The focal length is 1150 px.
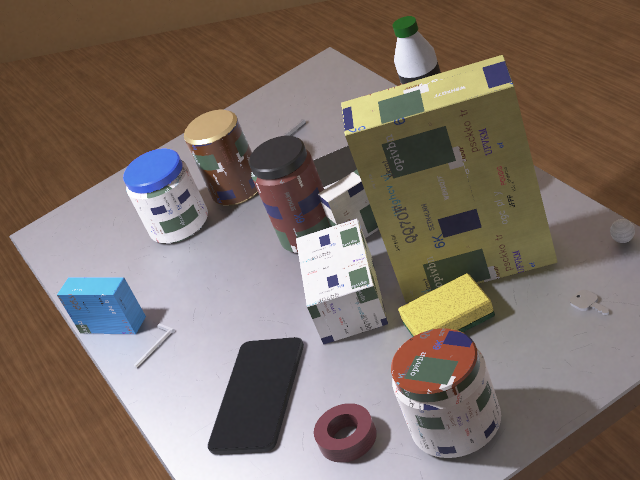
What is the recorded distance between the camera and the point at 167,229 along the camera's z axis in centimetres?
149.2

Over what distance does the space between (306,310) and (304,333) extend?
38 mm

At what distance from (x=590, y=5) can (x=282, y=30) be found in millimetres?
990

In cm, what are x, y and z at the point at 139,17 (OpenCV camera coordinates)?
(-61.4, -75.7, 392.3)

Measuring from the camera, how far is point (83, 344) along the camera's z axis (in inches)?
55.47

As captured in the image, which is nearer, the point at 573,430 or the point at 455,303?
the point at 573,430

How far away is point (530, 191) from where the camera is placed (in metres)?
1.196

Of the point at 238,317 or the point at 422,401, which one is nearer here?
the point at 422,401

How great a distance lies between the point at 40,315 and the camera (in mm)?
2900

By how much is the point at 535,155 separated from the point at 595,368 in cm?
169.5

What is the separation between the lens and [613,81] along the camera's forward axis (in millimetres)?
2903

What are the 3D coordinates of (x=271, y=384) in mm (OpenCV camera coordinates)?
(-52, 155, 1239)

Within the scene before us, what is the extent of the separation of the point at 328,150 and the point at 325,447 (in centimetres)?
54.5

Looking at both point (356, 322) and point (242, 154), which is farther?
point (242, 154)

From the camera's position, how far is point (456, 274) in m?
1.260

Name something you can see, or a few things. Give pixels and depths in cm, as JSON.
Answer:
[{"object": "box", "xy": [450, 177], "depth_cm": 118.1}]

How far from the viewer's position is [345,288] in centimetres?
124.0

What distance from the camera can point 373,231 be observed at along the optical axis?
1.396 metres
